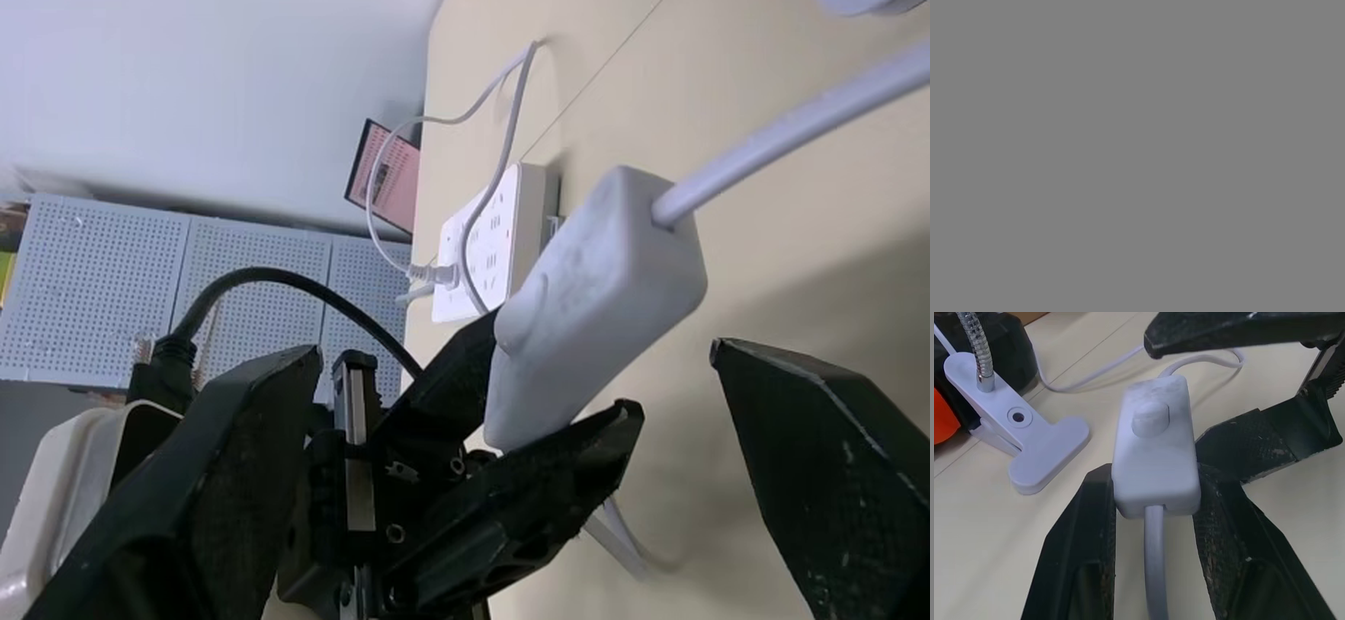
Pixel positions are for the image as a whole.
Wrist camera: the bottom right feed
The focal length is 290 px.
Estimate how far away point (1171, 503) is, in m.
0.081
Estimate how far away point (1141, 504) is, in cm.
8.2
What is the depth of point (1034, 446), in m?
0.214
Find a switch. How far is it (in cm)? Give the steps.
Location: (1155, 447)
Endpoints: (1114, 450), (1194, 443)
Apparent size = √((1194 - 1114)² + (450 - 443)²) = 80 px
Real size ≈ 2.6 cm
Depth = focal length · real size / apparent size = 290 · 2.6 / 80 = 9.4 cm
